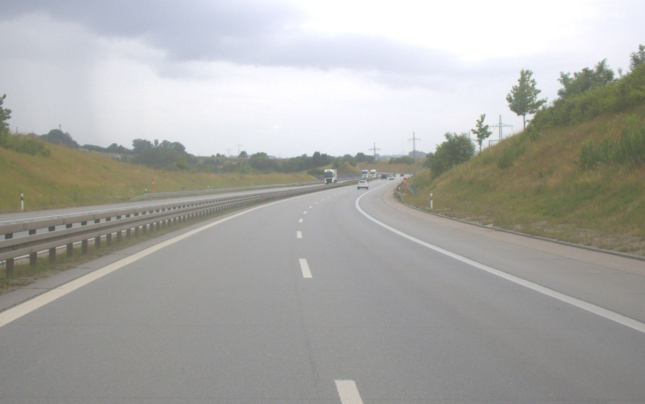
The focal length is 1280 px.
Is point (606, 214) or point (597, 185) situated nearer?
point (606, 214)

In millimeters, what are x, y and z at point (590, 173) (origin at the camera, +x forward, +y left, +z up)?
(55703, -11634, 1233)

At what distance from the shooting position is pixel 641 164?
49076 mm

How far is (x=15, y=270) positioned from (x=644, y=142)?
3235 cm

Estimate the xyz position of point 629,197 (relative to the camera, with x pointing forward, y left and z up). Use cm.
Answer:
(4382, -1049, 14)

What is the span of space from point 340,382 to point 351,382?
9 cm

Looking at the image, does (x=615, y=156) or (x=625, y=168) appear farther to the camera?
(x=615, y=156)

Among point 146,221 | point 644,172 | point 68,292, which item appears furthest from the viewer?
point 644,172

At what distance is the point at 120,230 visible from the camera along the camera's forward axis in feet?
102

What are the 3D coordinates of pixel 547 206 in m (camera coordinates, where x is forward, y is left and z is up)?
(54.00, -9.47, -0.20)

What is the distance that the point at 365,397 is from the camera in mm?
9467

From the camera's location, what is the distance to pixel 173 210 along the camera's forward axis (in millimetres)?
43694

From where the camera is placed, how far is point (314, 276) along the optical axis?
21.9 m

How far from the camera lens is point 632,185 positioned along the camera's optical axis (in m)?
45.9

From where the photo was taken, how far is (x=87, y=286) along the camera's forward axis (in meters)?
18.9

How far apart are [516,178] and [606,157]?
73.1 feet

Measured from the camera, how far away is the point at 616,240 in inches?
1380

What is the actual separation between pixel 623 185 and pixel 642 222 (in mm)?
10128

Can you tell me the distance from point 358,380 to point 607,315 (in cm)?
652

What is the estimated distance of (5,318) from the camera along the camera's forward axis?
47.3 feet

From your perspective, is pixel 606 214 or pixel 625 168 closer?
pixel 606 214

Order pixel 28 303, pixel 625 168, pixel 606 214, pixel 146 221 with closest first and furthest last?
pixel 28 303 < pixel 146 221 < pixel 606 214 < pixel 625 168

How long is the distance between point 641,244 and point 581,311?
54.4 feet
